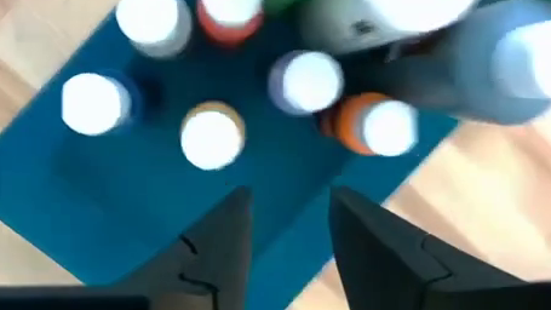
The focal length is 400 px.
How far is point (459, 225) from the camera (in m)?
0.310
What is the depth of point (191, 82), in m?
0.278
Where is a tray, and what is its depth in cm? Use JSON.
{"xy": [98, 196], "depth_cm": 28.2}
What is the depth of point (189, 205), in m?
0.289
